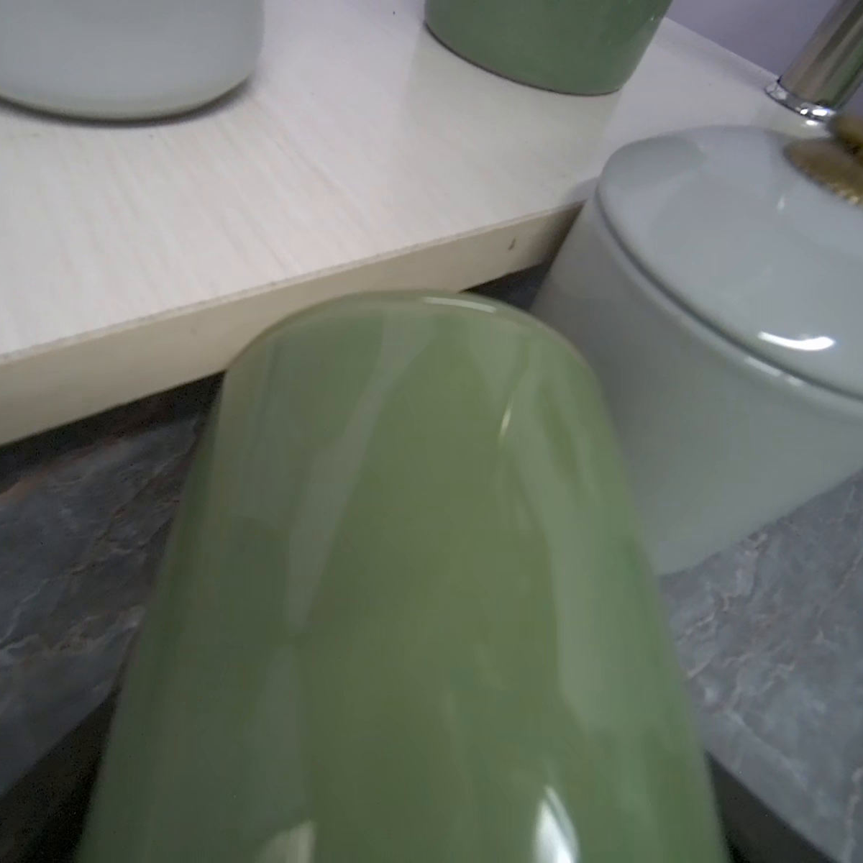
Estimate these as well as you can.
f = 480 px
Do the fingers need to come up or go down in the wrist cam's view to aim at the white tea canister seen at <772, 303>? Reply in plain English.
For the fingers to point right at the white tea canister seen at <772, 303>, the wrist-cam view says move up.
Tell me how far into the scene the olive green tea canister seen at <567, 46> sits, measured from the camera. Reply in plain English.
The image puts the olive green tea canister seen at <567, 46> at a depth of 14.6 centimeters.
Quick one: lateral offset from the jaws to the white tea canister seen at <772, 303>? Reply in plain English.
Measured sideways from the fingers, the position of the white tea canister seen at <772, 303> is 6.3 centimeters right.
What forward advance puts the fingertips level with the white tea canister seen at <772, 303>? Reply in plain English.
Ignoring sideways offset, the white tea canister seen at <772, 303> is ahead of the fingertips along the approach axis by 1.2 centimeters.
hand lined up w/ the olive green tea canister seen at <567, 46> to within 5 centimeters?
No
